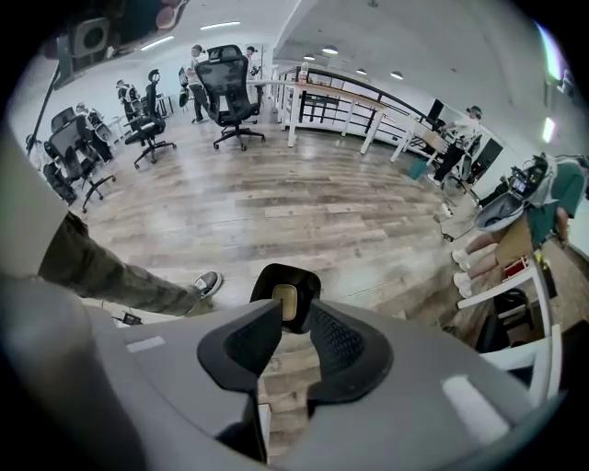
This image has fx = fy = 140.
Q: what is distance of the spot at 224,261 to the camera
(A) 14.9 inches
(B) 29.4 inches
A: B
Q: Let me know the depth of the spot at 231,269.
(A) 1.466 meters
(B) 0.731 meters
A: B
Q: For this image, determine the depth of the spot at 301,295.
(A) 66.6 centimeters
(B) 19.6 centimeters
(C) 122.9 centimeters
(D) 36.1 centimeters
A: A
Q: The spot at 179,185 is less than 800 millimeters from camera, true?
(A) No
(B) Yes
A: A
